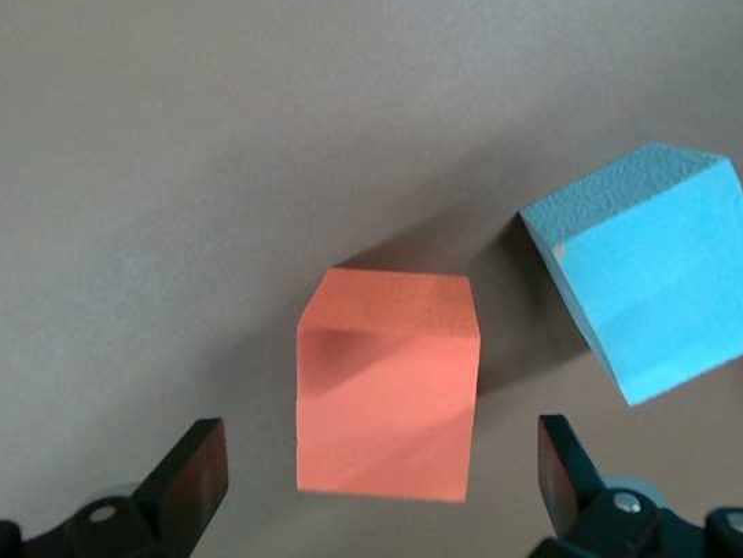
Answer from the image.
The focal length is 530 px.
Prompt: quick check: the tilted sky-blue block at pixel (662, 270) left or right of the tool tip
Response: right

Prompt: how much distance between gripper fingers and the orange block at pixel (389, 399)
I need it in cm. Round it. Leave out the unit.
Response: 1

